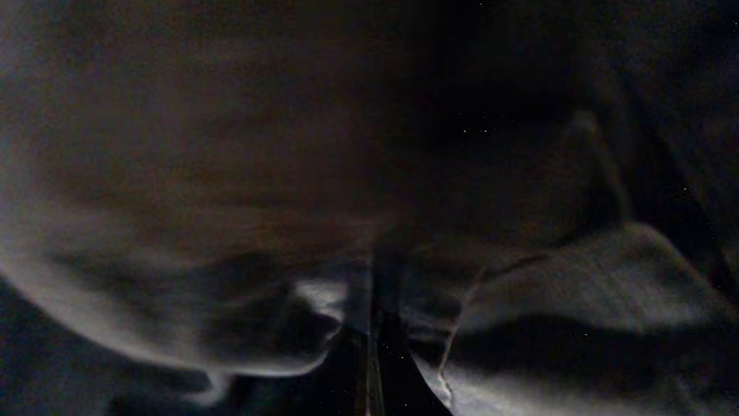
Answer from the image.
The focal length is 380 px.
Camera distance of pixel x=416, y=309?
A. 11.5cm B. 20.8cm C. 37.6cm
A
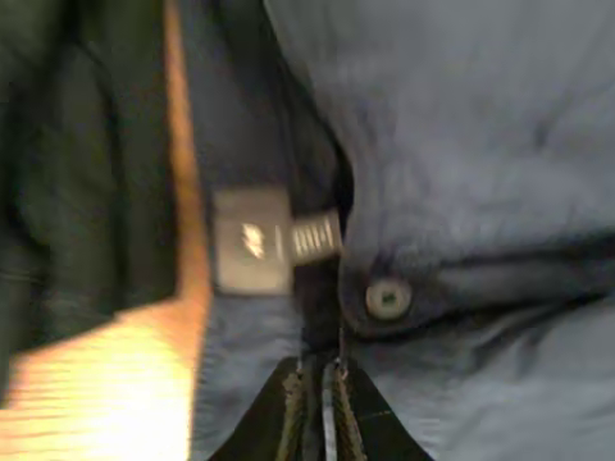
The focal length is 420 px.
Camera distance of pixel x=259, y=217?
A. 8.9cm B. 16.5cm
B
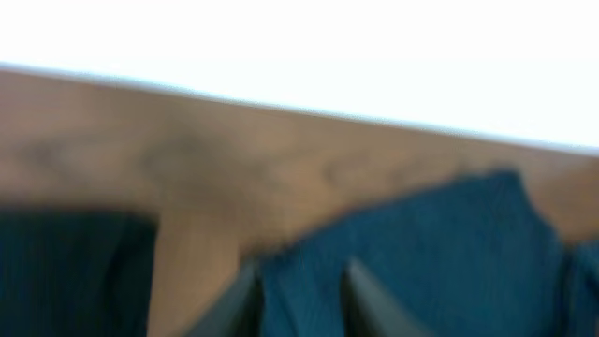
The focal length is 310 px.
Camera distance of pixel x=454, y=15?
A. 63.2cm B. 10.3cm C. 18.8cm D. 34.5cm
D
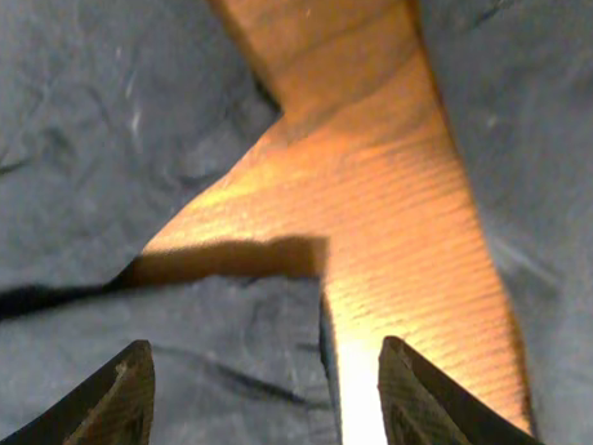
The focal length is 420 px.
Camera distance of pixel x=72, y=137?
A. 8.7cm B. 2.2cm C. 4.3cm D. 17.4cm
D
